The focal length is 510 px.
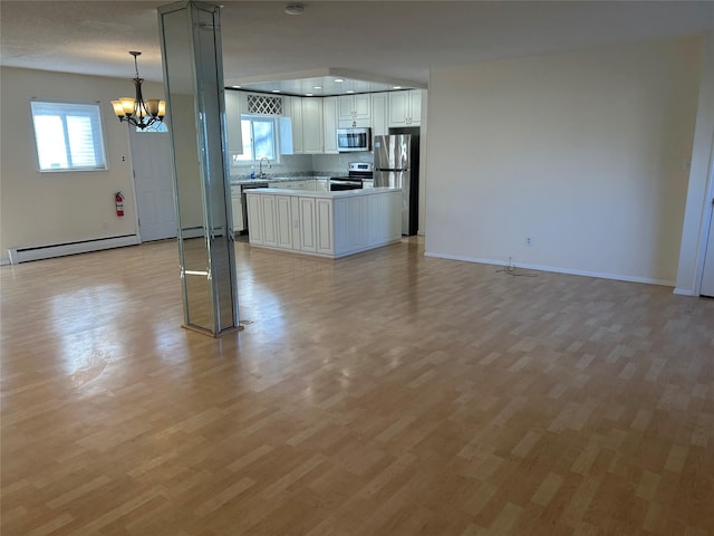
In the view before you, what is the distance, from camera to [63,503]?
2.15 meters

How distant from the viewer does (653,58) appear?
16.6ft

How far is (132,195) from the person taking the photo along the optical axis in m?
7.85

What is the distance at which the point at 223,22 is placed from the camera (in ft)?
13.3

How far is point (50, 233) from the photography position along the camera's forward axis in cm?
703

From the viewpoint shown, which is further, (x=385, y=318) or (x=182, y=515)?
(x=385, y=318)

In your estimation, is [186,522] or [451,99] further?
[451,99]

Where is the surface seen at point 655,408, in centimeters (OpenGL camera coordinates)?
(168, -79, -289)

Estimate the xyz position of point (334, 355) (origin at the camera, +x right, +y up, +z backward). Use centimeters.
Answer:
(-16, -62, -366)

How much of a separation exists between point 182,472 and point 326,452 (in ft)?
2.19

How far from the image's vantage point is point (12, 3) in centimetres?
346

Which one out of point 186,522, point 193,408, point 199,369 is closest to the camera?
point 186,522

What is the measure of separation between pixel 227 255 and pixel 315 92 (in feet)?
19.8

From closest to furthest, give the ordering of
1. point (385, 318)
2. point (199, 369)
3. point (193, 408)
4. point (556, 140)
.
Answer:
1. point (193, 408)
2. point (199, 369)
3. point (385, 318)
4. point (556, 140)

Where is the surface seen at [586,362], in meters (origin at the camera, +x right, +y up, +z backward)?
(1.56, -0.64, -3.50)

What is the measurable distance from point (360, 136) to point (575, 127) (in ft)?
14.4

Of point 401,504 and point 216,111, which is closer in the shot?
point 401,504

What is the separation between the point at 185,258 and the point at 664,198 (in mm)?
4703

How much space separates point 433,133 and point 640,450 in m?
4.98

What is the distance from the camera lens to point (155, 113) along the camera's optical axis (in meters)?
5.53

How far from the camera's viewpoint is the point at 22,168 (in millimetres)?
6660

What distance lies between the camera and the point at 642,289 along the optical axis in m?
5.29

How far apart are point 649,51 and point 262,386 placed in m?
4.88
